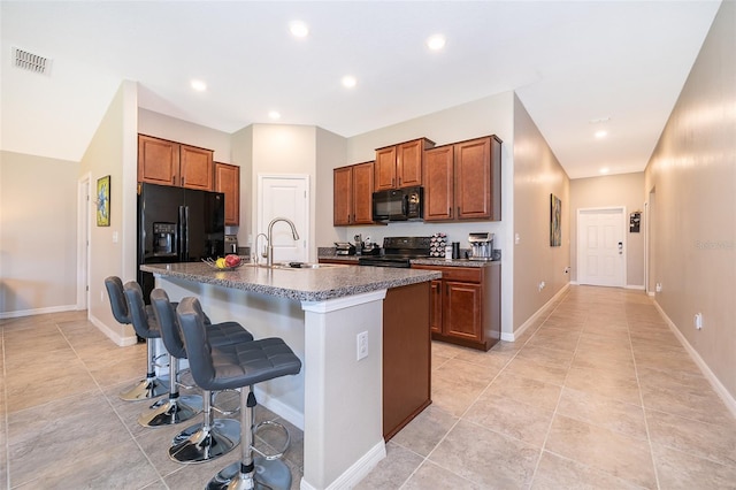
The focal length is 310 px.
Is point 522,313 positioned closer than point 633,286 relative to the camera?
Yes

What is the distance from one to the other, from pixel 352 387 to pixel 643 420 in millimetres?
1953

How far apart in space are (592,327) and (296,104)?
16.1 feet

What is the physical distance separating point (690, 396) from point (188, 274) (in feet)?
11.8

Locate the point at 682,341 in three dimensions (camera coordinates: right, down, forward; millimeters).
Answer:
(3413, 1042, 3314)

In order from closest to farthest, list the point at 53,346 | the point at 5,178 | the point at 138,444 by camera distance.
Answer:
the point at 138,444 → the point at 53,346 → the point at 5,178

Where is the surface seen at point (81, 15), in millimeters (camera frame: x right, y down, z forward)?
(-2264, -1810, 2410)

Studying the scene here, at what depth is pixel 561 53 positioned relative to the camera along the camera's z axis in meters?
2.84

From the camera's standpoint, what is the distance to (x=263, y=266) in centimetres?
239

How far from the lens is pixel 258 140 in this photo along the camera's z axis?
15.2 ft

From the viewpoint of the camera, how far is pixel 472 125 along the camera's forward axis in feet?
12.5

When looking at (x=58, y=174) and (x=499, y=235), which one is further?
(x=58, y=174)

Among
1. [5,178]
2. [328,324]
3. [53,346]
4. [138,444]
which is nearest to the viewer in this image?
[328,324]

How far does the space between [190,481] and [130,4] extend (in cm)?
318

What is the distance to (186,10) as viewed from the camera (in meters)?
2.35

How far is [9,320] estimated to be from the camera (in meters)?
4.30

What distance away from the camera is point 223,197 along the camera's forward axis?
4.21 m

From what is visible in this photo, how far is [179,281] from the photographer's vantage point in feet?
8.79

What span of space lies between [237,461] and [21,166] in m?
5.80

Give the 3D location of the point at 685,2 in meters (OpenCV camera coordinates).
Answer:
(2.35, -1.79, 2.26)

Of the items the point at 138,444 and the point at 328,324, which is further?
the point at 138,444

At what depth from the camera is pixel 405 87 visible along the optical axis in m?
3.51

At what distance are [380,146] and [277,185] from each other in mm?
1702
